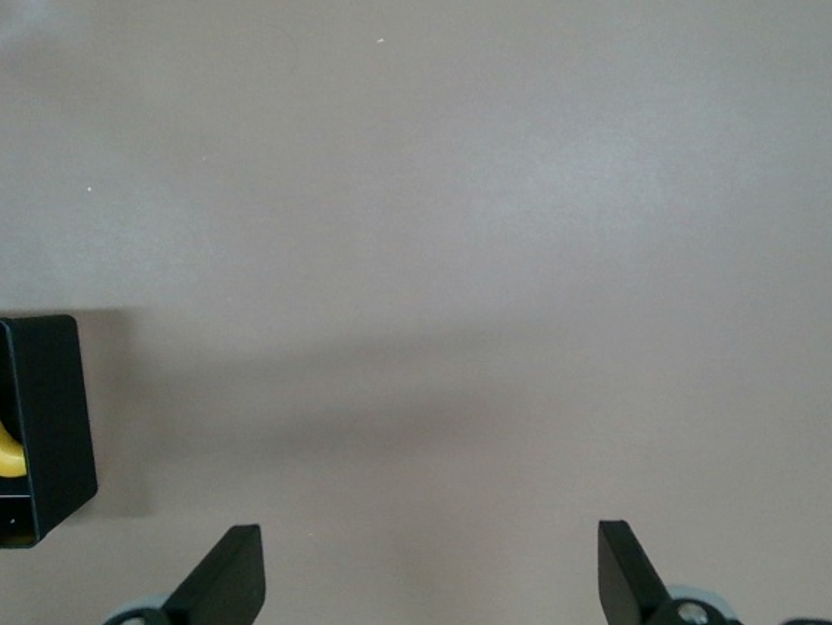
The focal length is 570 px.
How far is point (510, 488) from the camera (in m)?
0.648
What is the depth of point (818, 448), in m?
0.619
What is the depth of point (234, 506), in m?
0.672
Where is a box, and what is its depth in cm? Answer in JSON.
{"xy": [46, 413], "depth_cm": 59.3}
